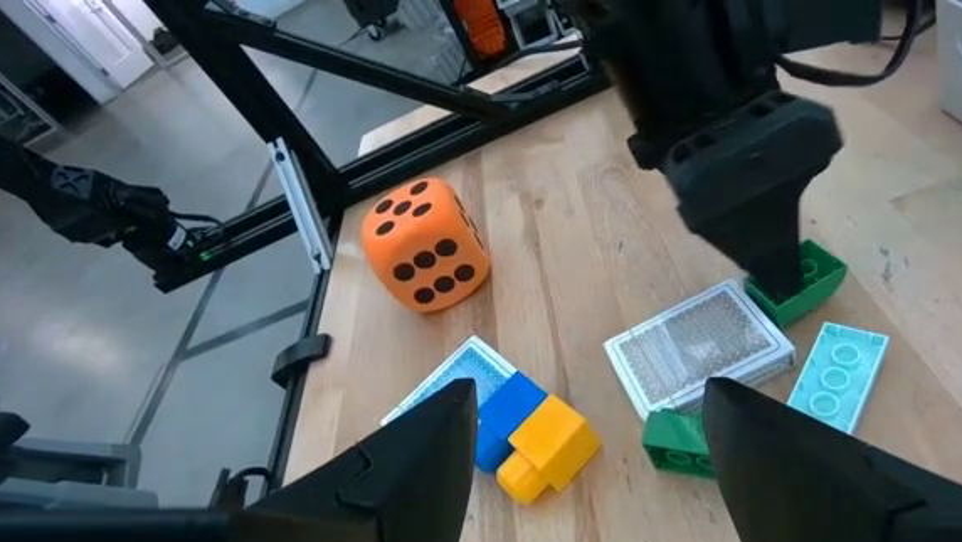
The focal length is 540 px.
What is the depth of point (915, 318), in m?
0.293
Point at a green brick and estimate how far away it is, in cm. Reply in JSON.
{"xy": [675, 443], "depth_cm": 27.0}
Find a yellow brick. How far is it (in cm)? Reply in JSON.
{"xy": [555, 440], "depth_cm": 29.8}
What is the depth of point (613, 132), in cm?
53.3
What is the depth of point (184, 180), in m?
3.519
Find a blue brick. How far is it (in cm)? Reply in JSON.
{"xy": [518, 396], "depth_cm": 32.8}
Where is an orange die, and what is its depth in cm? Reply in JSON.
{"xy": [424, 246], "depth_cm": 41.3}
